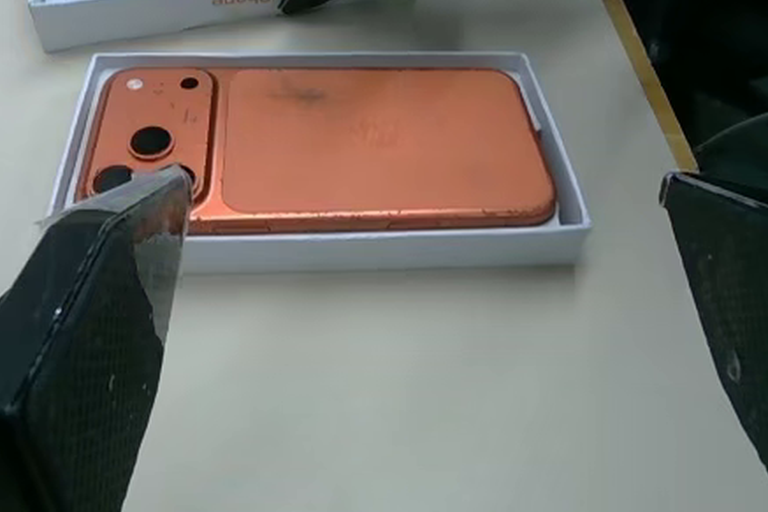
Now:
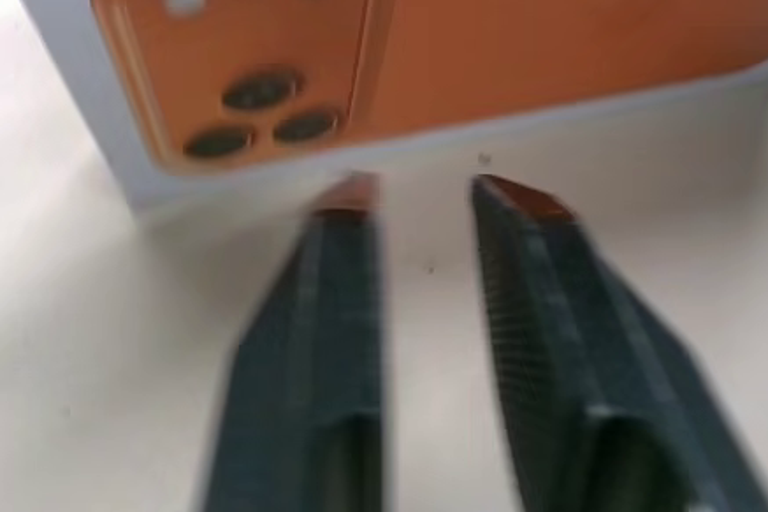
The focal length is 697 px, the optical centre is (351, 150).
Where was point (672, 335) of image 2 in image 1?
on the gripper
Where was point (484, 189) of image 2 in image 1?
on the gripper
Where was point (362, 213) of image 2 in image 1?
on the gripper
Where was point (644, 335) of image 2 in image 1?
on the gripper
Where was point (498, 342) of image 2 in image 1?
on the gripper
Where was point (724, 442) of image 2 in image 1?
on the gripper
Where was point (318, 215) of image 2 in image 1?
on the gripper
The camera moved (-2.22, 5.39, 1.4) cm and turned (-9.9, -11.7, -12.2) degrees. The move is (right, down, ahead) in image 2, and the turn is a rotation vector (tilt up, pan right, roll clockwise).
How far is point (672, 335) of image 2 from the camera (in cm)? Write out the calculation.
In image 1: it moves with the camera, so can't triangulate
Depth ≈ 6.6 cm
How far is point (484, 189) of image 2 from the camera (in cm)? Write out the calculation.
In image 1: it moves with the camera, so can't triangulate
Depth ≈ 9.3 cm
